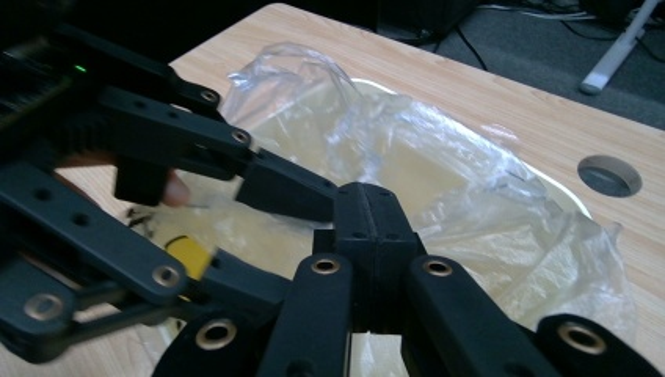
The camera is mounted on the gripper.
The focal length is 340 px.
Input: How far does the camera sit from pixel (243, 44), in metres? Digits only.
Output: 0.519
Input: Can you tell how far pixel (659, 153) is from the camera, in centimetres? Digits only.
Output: 31.9
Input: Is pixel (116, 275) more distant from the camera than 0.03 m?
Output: Yes
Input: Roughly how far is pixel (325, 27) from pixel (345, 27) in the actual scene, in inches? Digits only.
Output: 1.3
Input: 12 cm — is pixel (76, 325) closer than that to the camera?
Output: Yes
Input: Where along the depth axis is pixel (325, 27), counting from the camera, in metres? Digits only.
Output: 0.524
